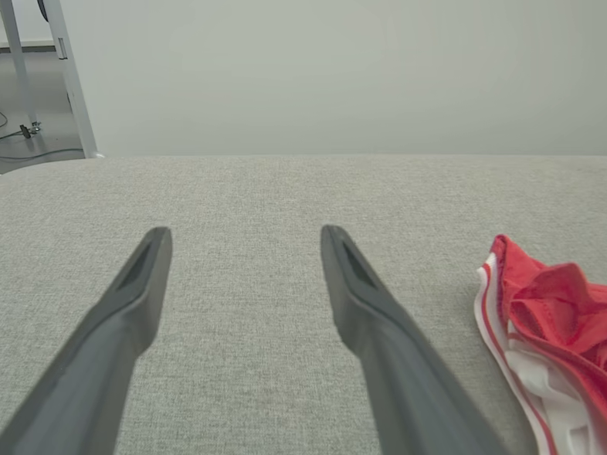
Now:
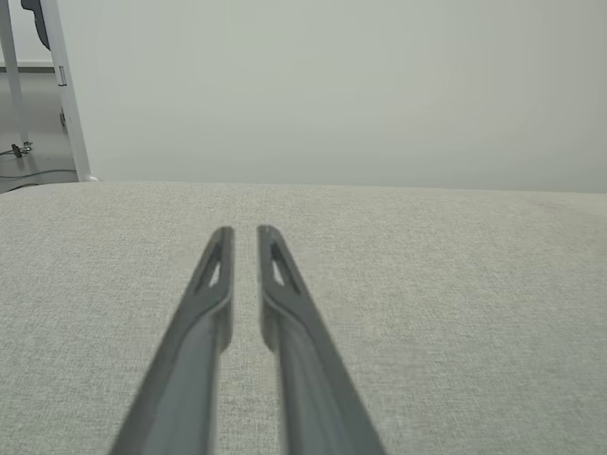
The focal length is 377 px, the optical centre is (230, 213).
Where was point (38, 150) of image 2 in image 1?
[47, 130]
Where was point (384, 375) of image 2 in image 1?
hidden
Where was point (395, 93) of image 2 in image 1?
[417, 52]
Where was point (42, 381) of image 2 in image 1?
[43, 371]
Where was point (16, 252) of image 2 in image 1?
[16, 234]
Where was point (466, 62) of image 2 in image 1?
[496, 16]
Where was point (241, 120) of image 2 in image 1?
[251, 89]
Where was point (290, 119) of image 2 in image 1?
[304, 85]
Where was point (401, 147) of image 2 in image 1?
[424, 112]
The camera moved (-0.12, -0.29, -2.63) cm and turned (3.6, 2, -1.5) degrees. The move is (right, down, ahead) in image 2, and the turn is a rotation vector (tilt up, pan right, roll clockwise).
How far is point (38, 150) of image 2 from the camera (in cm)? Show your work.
Same point in image 1: (47, 130)
Lens distortion: small
Without the rotation = (47, 130) rotated by (-3.6, -2, 1.5) degrees = (35, 148)
Parallax in x = 35 - 38 = -3 px, too small to triangulate
Estimated depth ~ 157.8 cm
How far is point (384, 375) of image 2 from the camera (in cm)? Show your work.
Same point in image 1: hidden, so can't triangulate
Estimated depth ~ 23.2 cm
